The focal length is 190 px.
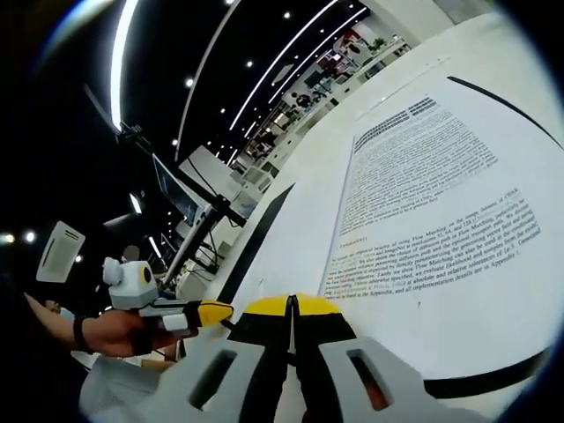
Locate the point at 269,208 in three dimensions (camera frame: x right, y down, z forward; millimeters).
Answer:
(-49, -18, 465)

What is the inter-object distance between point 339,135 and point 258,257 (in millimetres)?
316

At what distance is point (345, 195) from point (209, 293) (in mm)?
414

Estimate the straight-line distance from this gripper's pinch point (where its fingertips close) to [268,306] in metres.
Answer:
0.041

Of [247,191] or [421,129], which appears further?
[247,191]

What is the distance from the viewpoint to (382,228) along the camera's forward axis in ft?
0.355

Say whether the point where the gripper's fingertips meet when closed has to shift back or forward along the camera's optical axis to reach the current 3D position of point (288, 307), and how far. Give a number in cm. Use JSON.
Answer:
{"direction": "back", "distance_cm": 3.4}

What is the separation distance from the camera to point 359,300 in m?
0.086

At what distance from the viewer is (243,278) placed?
0.287 metres

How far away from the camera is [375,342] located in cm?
5.6

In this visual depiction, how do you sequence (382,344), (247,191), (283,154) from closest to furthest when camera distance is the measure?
1. (382,344)
2. (283,154)
3. (247,191)

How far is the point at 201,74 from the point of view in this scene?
7.087ft

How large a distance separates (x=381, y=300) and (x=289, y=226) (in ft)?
0.629

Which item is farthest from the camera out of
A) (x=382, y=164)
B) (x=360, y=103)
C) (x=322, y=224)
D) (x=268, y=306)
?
(x=360, y=103)

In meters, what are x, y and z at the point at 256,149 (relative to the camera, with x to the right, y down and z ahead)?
(-0.955, -1.978, 5.255)

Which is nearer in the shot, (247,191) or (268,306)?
(268,306)

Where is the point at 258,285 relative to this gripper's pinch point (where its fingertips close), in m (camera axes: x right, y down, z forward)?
(-0.040, 0.021, 0.083)

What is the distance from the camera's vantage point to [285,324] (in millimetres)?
76

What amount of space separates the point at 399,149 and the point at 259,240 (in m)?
0.284

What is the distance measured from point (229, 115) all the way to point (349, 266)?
18.743 ft

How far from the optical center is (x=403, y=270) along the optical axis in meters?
0.076

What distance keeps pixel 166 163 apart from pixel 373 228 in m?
0.575

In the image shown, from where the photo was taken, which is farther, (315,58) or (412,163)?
(315,58)

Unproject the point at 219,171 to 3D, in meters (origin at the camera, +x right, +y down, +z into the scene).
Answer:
(-1.773, -1.139, 4.465)

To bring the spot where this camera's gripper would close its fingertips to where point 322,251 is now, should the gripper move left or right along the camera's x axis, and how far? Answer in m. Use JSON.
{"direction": "right", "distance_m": 0.023}

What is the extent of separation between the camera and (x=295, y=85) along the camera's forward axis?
5.034 m

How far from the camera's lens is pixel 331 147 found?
0.372 meters
